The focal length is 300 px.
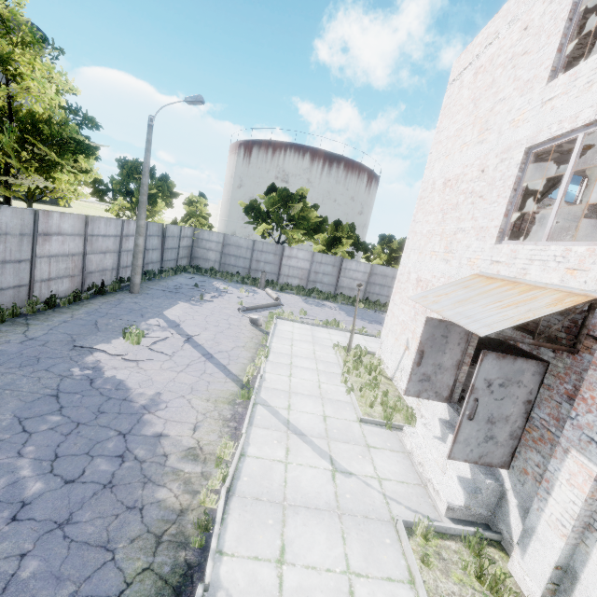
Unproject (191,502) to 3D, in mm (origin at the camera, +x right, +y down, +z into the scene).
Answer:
(-1785, 3406, 4988)

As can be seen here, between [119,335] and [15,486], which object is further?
[119,335]

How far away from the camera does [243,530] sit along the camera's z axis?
4703 mm

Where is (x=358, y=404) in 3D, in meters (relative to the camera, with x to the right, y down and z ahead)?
(1.88, 3.31, 9.32)

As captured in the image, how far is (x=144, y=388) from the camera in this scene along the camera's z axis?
25.8 feet

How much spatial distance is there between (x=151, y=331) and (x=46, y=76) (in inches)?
462

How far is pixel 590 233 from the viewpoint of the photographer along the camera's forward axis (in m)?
12.8

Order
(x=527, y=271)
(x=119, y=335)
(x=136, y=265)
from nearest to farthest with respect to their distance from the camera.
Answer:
(x=527, y=271)
(x=119, y=335)
(x=136, y=265)

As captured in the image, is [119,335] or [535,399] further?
[119,335]

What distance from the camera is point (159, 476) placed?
5.36 m

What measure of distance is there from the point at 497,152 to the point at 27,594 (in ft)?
39.0

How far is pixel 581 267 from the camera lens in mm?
4934

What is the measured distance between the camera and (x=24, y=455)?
5.21 m

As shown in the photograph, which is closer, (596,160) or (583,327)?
(583,327)

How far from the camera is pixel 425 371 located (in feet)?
25.2

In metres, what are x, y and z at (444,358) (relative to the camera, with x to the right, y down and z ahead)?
(3.72, 1.53, 7.61)

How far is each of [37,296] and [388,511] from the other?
14.3 metres

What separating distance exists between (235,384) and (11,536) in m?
5.39

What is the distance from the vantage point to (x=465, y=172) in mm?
9250

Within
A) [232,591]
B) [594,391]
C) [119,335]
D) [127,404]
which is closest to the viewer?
[232,591]

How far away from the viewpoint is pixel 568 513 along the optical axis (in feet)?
13.8

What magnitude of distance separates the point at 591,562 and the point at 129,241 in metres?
20.8

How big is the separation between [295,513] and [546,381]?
4.90m
